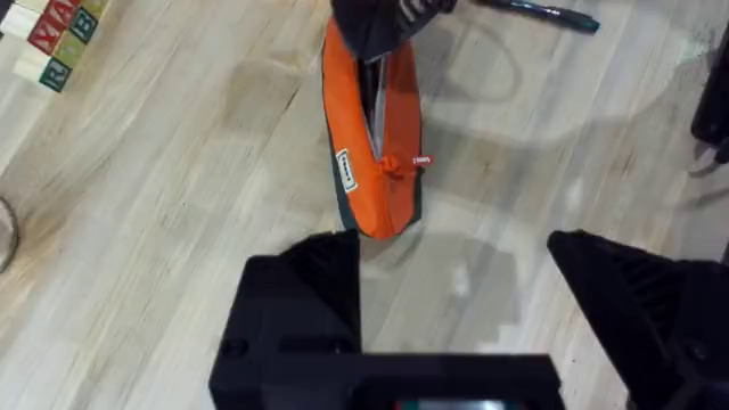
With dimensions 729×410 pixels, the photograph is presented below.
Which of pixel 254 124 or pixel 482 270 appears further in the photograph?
pixel 254 124

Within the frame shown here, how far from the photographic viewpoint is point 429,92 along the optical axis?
43.1 centimetres

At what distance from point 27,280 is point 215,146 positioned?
222 mm

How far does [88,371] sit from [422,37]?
46.7 cm

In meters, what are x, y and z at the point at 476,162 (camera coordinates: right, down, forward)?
(0.116, -0.047, 0.418)

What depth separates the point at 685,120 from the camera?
1.389ft

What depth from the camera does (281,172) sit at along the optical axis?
1.372 ft

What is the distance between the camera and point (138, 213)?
1.355ft

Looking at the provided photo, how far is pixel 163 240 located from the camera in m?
0.408

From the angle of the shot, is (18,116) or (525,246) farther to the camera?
(18,116)

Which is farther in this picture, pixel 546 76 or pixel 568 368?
pixel 546 76

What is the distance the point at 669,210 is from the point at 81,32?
2.048 ft

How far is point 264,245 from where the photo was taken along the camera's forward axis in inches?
15.97

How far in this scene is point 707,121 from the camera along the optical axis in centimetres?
41.1

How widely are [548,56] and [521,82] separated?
1.68 inches

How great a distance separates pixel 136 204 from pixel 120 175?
35mm

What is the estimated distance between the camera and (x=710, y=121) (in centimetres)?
41.0

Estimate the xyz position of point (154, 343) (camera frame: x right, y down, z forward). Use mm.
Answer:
(-195, 127, 391)

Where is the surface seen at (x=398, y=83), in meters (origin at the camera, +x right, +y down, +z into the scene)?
(0.031, -0.107, 0.353)

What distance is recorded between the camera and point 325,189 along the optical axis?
1.360 ft

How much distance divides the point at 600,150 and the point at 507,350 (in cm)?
22.0
